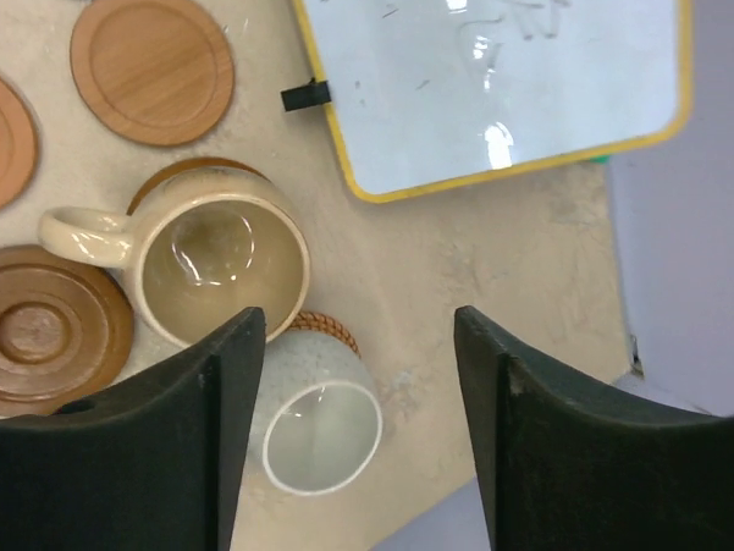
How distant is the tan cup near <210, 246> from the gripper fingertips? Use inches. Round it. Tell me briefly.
Distance is 8 inches.

